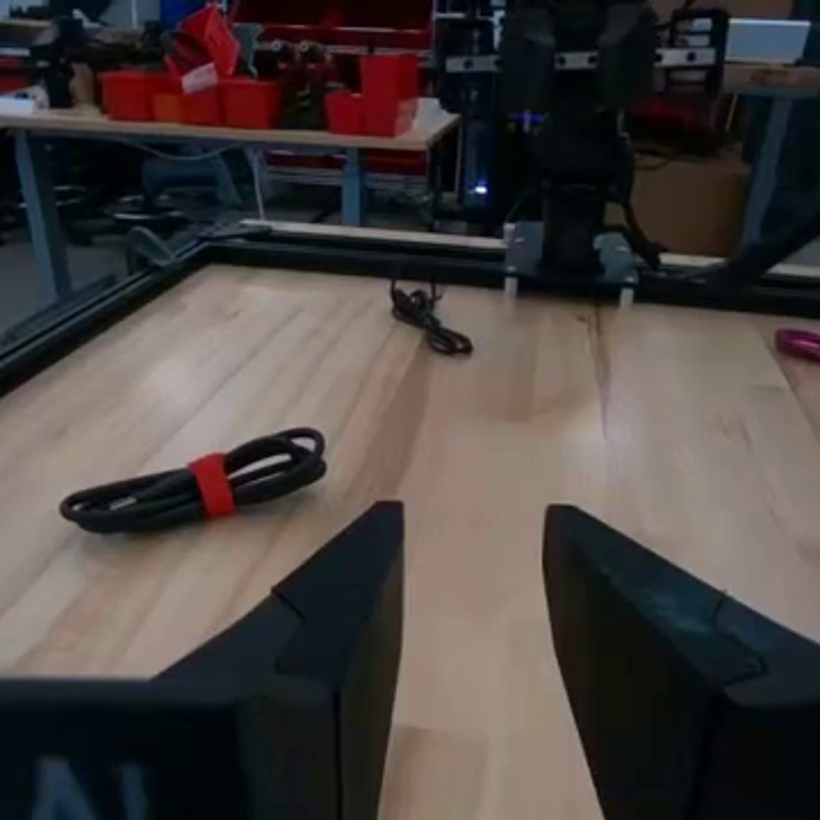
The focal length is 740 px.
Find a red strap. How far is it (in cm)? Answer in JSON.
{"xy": [210, 470], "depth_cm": 36.3}
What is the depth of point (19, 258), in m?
3.670
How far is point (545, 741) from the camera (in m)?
0.264
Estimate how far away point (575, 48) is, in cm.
47.9
